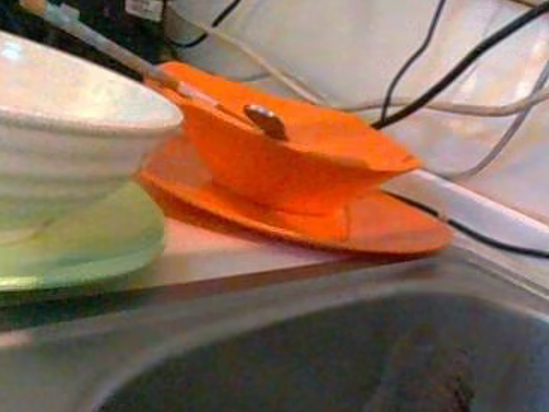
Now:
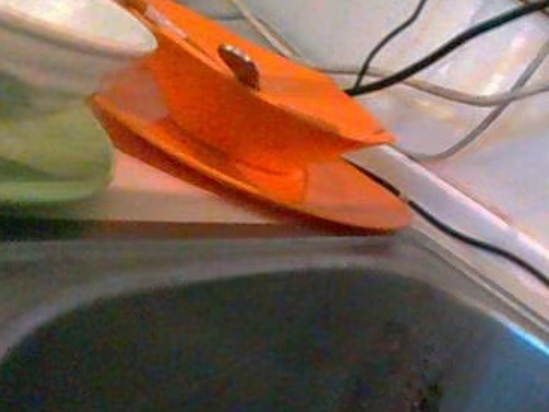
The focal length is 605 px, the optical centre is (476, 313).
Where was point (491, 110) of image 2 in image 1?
[514, 118]
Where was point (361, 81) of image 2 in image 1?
[386, 113]
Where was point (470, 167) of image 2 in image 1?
[504, 177]
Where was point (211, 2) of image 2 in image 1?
[240, 66]
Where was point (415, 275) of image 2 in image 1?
[463, 292]
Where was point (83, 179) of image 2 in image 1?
[140, 250]
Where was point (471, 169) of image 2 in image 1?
[505, 178]
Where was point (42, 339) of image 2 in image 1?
[119, 401]
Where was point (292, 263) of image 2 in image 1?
[341, 298]
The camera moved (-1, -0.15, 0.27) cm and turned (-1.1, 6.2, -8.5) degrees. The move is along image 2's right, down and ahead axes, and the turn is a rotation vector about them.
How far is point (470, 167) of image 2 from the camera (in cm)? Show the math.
Match in image 1: (504, 177)
Lens distortion: small
Without the rotation = (504, 177) rotated by (1.1, -6.2, 8.5) degrees = (459, 166)
Parallax in x = 459 - 470 = -11 px
Pixels from centre = 459 - 476 = -17 px
Depth = (focal length × move right - pixels from centre × move ahead) / parallax = (605 × (-1) - (-17) × 0.27) / (-11) = (-605 - (-4.59)) / (-11) = -600.41 / (-11) = 54.6 cm
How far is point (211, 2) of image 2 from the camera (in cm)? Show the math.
Match in image 1: (240, 66)
Lens distortion: small
Without the rotation = (240, 66) rotated by (1.1, -6.2, 8.5) degrees = (202, 1)
Parallax in x = 202 - 211 = -9 px, too small to triangulate
Estimated depth ≈ 60.1 cm
